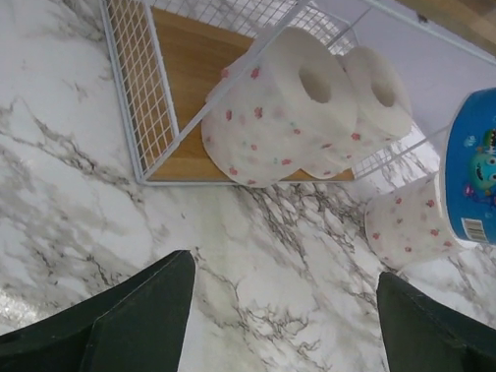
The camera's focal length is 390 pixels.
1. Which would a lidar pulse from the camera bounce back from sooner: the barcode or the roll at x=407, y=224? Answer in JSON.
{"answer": "the barcode"}
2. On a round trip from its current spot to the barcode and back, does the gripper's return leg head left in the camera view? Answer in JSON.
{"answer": "yes"}
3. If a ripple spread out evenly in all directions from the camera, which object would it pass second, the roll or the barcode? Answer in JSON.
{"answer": "the roll"}
